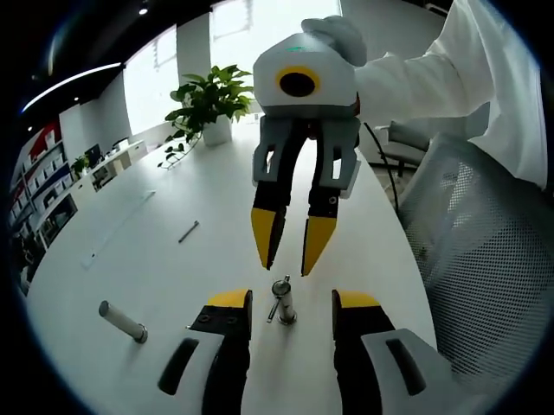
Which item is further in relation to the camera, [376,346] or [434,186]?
[434,186]

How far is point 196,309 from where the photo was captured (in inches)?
6.37

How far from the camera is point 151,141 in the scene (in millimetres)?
2668

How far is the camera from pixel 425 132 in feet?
4.738

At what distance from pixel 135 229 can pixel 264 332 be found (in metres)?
0.332

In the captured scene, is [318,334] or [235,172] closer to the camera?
[318,334]

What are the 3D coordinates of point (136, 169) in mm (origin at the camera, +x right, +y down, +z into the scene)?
(-758, -207, 653)

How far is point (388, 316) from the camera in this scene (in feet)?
0.474

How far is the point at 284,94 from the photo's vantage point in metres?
0.108

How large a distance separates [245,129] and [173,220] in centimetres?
81.6

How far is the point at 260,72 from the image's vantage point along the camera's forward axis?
92 millimetres

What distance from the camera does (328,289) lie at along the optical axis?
18.1 centimetres

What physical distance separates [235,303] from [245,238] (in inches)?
6.50

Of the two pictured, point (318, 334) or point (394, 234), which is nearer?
point (318, 334)

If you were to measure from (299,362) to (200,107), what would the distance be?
2.614 feet

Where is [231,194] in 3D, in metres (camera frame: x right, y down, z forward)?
(-0.116, -0.034, 0.356)

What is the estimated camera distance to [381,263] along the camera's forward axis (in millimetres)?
200

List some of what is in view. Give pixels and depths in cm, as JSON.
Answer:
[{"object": "pin", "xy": [283, 301], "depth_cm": 12.2}]
